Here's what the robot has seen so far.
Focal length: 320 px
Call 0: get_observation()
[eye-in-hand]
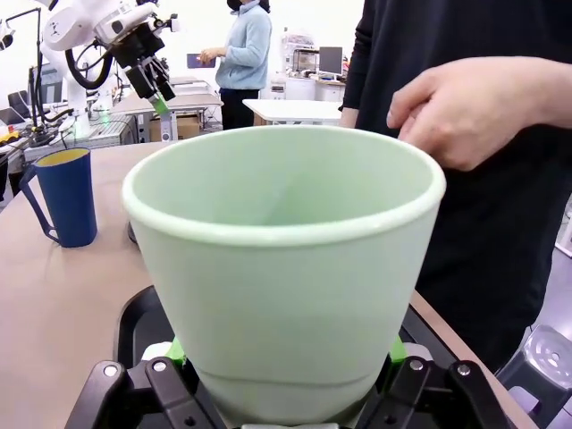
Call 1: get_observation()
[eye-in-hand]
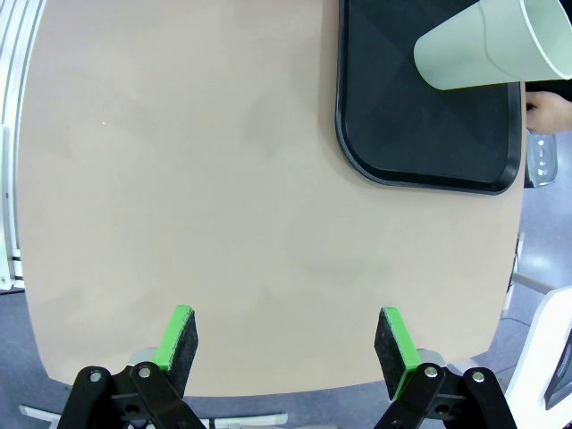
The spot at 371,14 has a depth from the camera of 0.281 metres.
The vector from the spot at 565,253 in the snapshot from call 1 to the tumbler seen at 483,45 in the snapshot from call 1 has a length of 2.361 metres.
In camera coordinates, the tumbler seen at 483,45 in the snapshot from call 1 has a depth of 0.198 metres.
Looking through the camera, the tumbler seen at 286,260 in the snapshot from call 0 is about 0.054 metres away.
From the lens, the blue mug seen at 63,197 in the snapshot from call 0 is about 0.322 metres away.
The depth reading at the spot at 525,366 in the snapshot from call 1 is 0.466 metres.
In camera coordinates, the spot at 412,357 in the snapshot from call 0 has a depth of 0.095 metres.
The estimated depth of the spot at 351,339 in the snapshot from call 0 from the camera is 0.070 metres.
